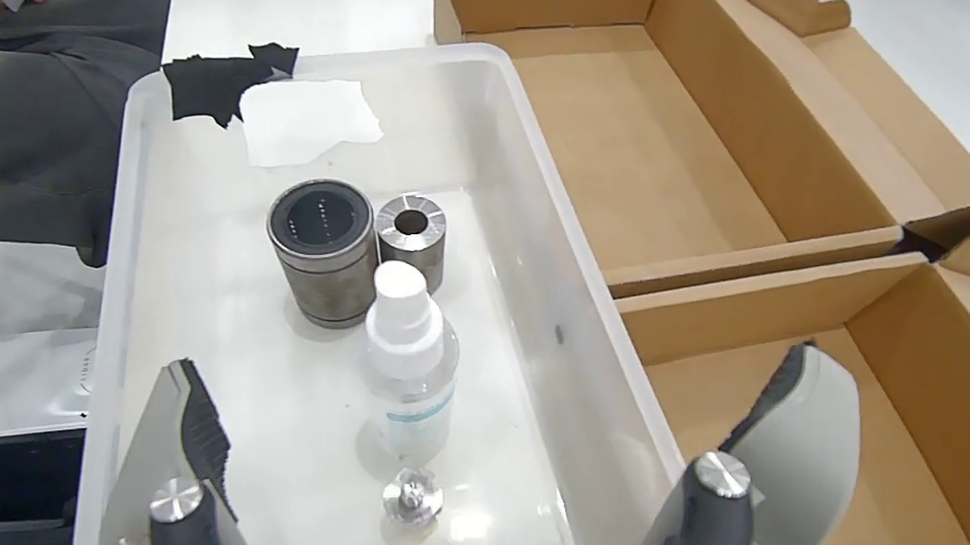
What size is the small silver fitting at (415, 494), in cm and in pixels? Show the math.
Physical size ≈ 2.7 cm
Endpoints: (401, 521), (428, 471)
Apparent size = √((428 − 401)² + (521 − 471)²) = 57 px
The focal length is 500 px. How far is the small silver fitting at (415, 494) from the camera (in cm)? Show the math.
Depth = focal length × physical size ÷ apparent size = 500 × 2.7 ÷ 57 = 23.7 cm
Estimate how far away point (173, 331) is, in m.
0.281
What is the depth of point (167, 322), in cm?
28.3
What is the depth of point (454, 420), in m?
0.271
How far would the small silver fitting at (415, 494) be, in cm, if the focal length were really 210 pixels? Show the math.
Depth = focal length × physical size ÷ apparent size = 210 × 2.7 ÷ 57 = 9.9 cm
